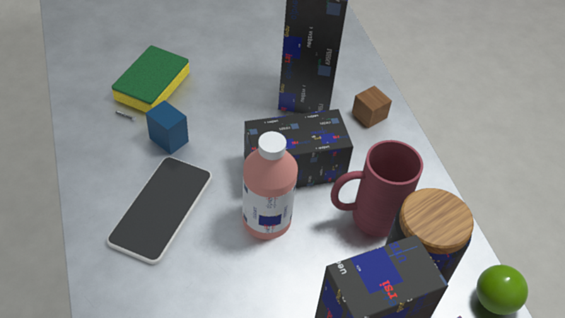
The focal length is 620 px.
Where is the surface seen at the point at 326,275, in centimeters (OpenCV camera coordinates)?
(4.1, 10.7, 57.2)

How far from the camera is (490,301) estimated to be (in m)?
0.697

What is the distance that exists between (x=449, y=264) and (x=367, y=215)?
151 millimetres

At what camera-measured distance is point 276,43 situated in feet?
3.305

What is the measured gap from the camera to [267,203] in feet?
2.337

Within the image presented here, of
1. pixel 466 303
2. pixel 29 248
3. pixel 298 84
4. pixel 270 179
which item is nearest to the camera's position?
pixel 270 179

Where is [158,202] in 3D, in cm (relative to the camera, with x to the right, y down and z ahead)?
(-15.7, 5.5, 78.8)

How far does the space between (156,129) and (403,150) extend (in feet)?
1.073

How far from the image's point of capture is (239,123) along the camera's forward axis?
2.929 ft

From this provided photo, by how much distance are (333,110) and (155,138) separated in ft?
0.809

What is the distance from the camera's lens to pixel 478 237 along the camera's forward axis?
79.3 centimetres

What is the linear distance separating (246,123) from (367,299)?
12.77 inches

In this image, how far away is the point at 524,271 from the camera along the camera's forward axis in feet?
5.490

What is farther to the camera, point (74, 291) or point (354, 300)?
point (74, 291)

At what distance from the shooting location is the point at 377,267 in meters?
0.568

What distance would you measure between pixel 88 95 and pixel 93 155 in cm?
11.6

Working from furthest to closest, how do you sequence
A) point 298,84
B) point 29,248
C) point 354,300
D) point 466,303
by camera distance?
point 29,248
point 298,84
point 466,303
point 354,300

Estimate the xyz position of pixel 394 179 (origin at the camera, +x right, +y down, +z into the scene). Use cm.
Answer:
(14.2, 2.6, 78.9)

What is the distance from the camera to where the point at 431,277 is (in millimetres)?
565

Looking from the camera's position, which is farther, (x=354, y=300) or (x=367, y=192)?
(x=367, y=192)

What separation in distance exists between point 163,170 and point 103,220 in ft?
0.332

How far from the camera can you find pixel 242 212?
79.5 cm
